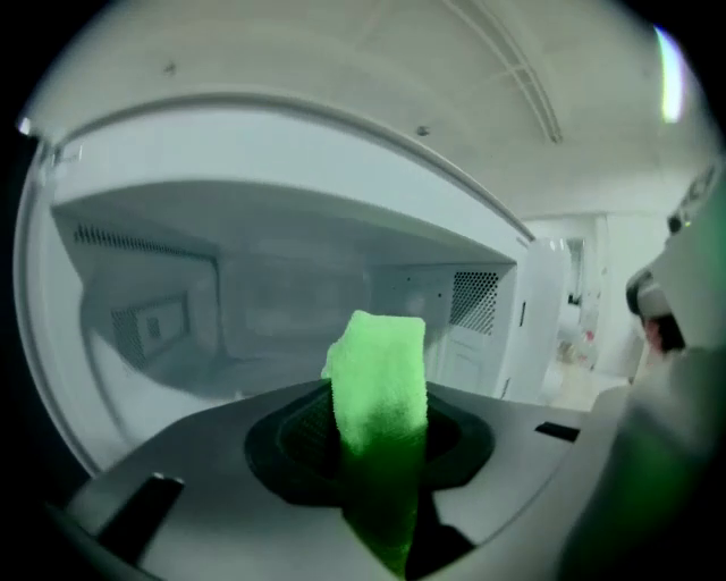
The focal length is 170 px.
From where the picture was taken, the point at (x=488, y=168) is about 234 cm away.
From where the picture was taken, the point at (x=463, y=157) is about 266 cm away.
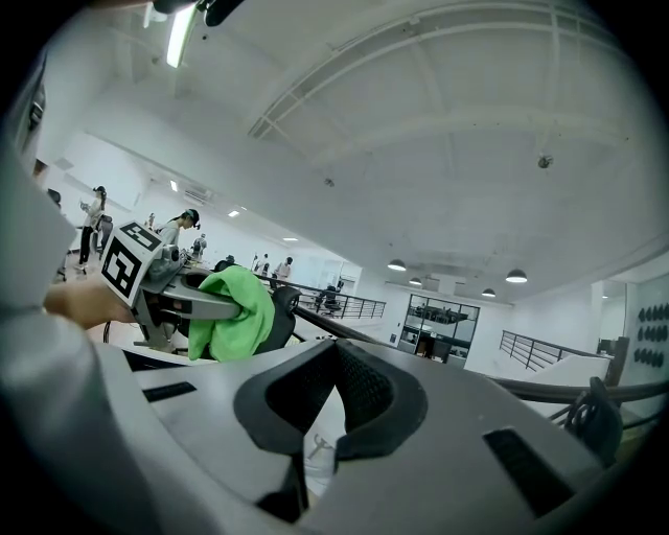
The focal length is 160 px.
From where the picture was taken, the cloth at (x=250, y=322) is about 19 cm away.
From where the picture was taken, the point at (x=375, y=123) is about 194 cm away.
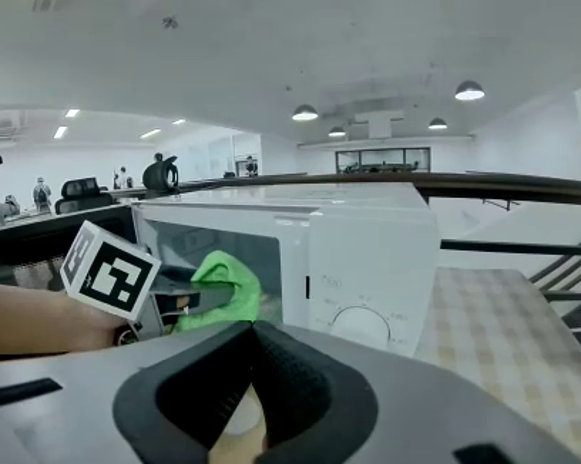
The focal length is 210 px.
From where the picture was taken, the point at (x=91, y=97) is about 194 cm away.
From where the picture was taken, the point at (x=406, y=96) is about 527 cm away.
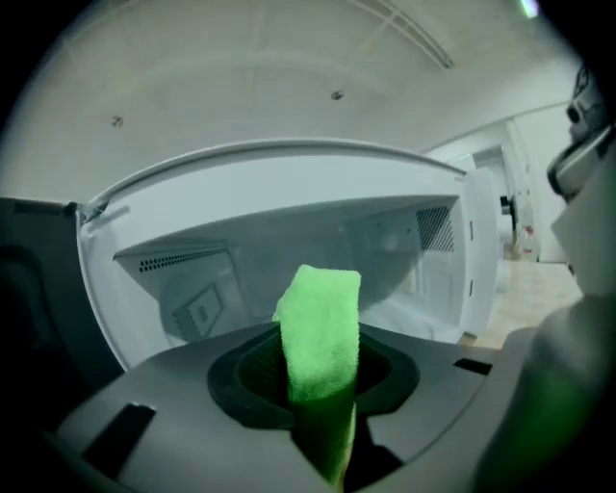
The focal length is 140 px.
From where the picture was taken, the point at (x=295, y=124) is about 284 cm away.
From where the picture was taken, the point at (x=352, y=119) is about 289 cm away.
